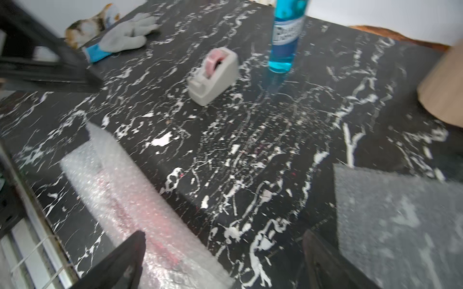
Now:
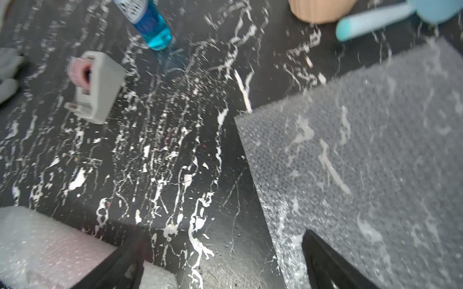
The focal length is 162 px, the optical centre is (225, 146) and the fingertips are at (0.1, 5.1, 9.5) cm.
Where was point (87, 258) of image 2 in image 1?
[164, 215]
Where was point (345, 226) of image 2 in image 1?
out of view
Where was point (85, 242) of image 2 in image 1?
[160, 199]
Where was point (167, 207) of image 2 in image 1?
[237, 210]
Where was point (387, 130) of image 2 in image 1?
out of view
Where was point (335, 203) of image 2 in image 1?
out of view
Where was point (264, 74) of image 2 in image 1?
[375, 141]
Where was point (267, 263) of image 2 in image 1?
out of view
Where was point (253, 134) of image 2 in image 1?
[350, 189]
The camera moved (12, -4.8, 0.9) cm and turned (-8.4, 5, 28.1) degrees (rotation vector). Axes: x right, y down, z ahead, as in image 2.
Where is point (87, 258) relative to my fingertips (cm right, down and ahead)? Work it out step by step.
Match in image 1: (164, 215)
Lens distortion: small
Without the rotation = (164, 215) rotated by (8.4, -5, -28.1) degrees = (186, 213)
Shift in x = 186 - 87 = 99 px
Pixels from centre = 186 - 225 = -39 px
Depth = (focal length × move right - pixels from centre × move ahead) / shift = (162 × 12 - (-39) × 0.9) / 99 = (1944 - (-35.1)) / 99 = 1979.1 / 99 = 20.0 cm
Right of the camera ≈ -17.1 cm
Down from the camera ≈ 12.9 cm
From the fingertips = (right, down, depth) - fingertips = (-17.1, 12.9, 20.0) - (0.1, 5.1, 9.5) = (-17.2, 7.8, 10.5) cm
Between the fingers? no
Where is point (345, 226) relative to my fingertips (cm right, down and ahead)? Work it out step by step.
Match in image 1: out of view, so can't triangulate
Depth by eye ≈ 19.9 cm
Right of the camera ≈ 14.8 cm
Down from the camera ≈ 9.2 cm
From the fingertips = (right, down, depth) - fingertips = (14.8, 9.2, 19.9) - (0.1, 5.1, 9.5) = (14.7, 4.1, 10.4) cm
Between the fingers? no
